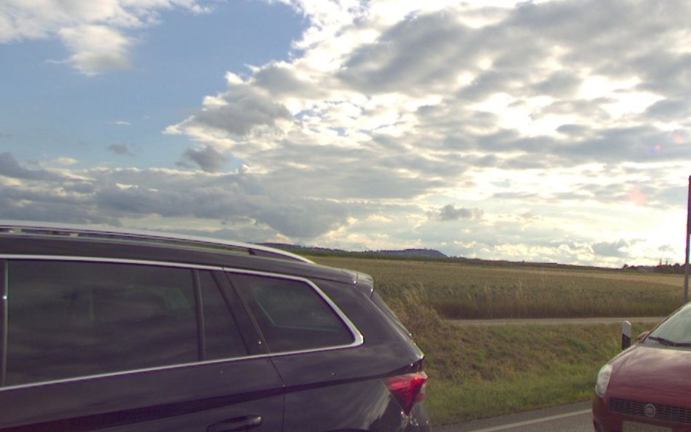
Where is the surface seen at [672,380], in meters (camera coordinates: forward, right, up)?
(5.45, 2.54, -1.23)

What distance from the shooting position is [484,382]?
10.8 meters

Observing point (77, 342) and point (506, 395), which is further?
point (506, 395)

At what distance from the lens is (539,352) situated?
47.6 feet

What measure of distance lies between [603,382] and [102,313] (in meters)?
4.80

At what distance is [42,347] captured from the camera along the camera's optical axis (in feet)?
7.30

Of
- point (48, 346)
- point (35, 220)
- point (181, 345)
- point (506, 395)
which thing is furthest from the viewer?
point (506, 395)

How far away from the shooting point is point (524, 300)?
2199cm

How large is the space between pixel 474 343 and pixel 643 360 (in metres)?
8.38

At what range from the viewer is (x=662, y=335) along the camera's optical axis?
6.74 meters

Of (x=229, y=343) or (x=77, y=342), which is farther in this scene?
(x=229, y=343)

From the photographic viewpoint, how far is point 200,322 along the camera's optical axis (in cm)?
267

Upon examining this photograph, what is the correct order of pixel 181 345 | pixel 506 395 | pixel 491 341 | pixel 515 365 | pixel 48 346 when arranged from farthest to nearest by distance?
pixel 491 341 → pixel 515 365 → pixel 506 395 → pixel 181 345 → pixel 48 346

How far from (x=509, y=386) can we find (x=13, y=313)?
882 cm

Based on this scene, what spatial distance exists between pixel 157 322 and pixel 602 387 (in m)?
4.35

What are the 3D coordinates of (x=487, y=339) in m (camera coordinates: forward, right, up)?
(14.55, 2.91, -2.44)

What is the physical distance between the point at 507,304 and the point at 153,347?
1969 cm

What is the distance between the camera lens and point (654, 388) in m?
5.46

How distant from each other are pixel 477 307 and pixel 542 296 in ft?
11.3

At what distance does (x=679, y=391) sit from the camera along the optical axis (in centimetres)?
532

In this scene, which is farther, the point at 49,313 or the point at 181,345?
the point at 181,345

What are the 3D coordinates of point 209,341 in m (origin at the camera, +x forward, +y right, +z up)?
(2.68, -0.51, -0.46)

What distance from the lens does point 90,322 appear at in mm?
2382
